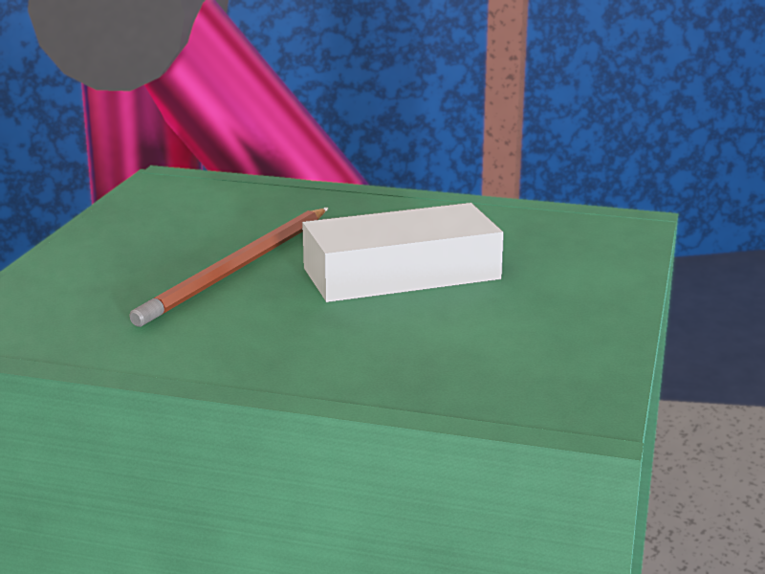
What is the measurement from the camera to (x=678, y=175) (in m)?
4.243

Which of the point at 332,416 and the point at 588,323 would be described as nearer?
the point at 332,416

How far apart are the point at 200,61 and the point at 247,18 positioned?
306.5 cm

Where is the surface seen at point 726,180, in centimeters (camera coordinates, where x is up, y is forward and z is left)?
(36.4, 428.7, -117.4)

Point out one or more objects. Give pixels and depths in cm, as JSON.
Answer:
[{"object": "pencil", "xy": [221, 269], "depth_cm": 53.9}]

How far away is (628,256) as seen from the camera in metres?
0.566

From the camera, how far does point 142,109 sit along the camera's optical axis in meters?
0.788

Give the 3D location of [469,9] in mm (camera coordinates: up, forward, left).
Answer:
(855, 3867, -269)

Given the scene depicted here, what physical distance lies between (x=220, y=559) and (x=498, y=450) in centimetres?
12.2

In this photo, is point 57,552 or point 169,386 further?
point 57,552

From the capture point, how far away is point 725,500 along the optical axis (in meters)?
1.372

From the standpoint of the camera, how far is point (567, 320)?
0.506 m

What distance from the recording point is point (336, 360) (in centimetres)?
47.4

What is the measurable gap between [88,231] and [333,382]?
19.3cm

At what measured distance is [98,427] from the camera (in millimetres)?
462

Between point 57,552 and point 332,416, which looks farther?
point 57,552

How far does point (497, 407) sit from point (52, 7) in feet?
1.452

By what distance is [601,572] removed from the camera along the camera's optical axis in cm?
43.0
